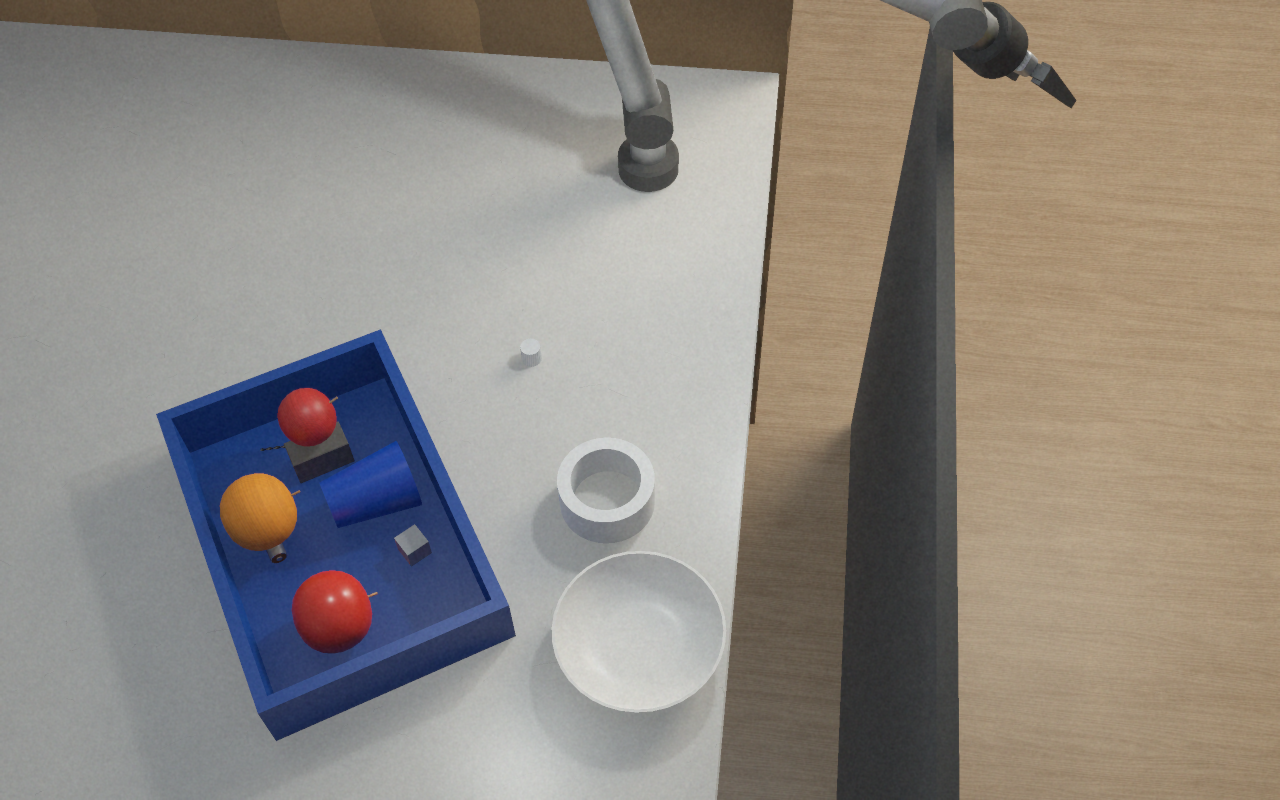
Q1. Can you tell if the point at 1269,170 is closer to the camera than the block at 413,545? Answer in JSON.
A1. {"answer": false}

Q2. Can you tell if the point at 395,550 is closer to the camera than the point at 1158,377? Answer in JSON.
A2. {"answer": true}

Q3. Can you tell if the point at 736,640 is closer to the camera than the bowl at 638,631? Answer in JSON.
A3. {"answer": false}

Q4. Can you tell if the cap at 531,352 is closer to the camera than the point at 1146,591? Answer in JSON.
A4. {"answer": true}

